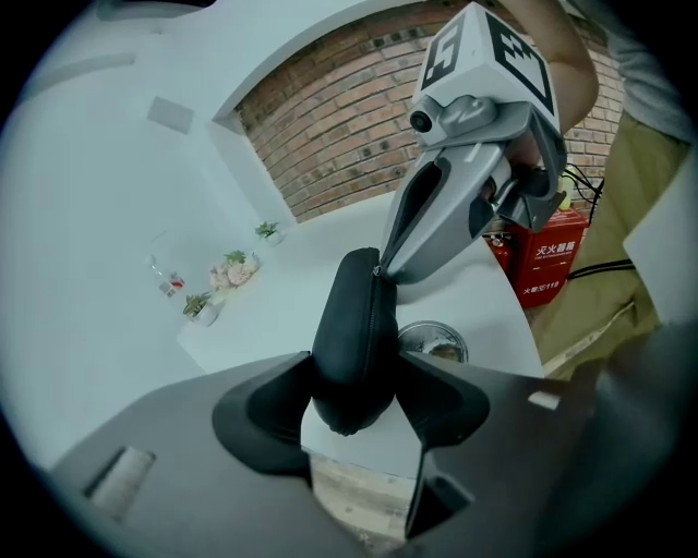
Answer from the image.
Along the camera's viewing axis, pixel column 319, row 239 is sixteen inches out.
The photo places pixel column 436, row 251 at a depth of three inches.
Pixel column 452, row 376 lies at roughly three inches from the camera.
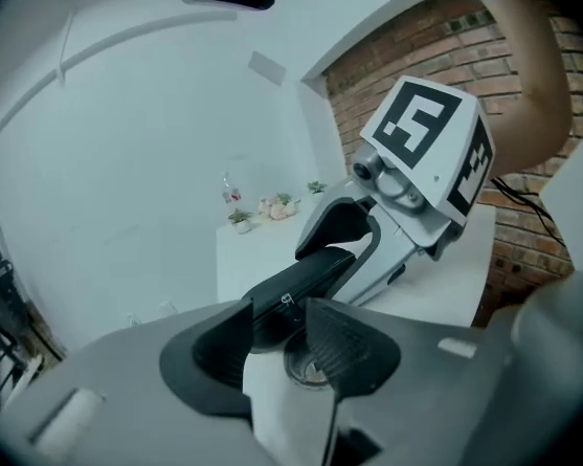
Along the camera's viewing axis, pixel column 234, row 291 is ten inches out.
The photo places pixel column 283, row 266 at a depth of twelve inches.
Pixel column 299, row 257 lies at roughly seven inches from the camera.
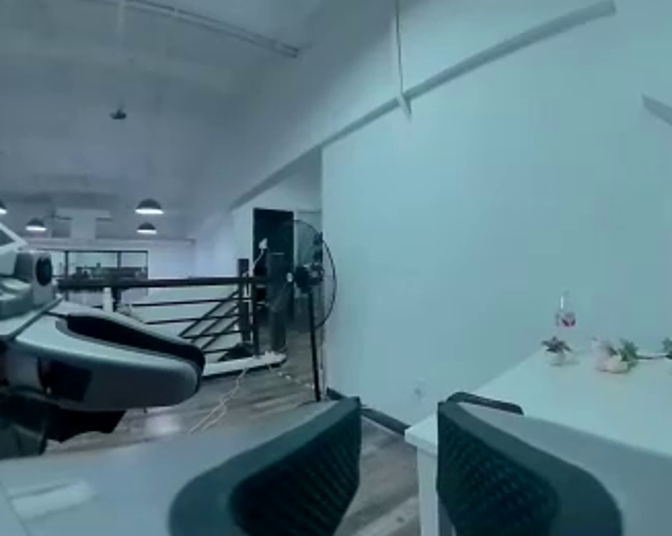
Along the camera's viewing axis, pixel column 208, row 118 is one hundred sixty-two inches out.
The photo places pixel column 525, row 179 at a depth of forty-four inches.
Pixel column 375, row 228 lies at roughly seventy-six inches from the camera.
